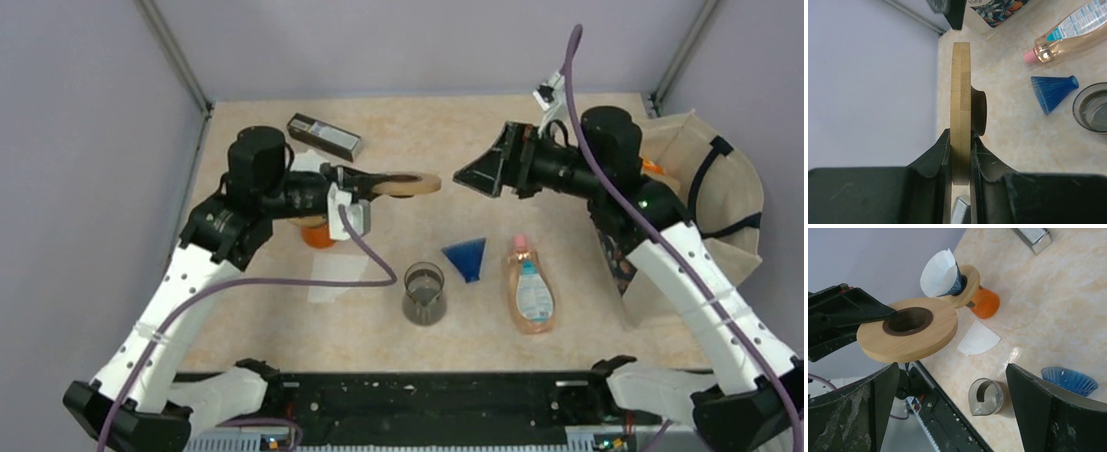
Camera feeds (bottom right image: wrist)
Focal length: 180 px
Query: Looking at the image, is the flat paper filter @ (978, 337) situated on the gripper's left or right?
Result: right
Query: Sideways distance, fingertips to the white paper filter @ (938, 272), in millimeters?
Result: 40 millimeters to the left
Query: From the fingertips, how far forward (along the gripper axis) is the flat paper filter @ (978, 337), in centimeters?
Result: 29.1 centimeters
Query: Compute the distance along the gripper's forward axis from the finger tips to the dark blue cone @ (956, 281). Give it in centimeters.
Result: 28.8 centimeters
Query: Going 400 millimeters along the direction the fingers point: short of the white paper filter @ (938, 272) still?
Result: no
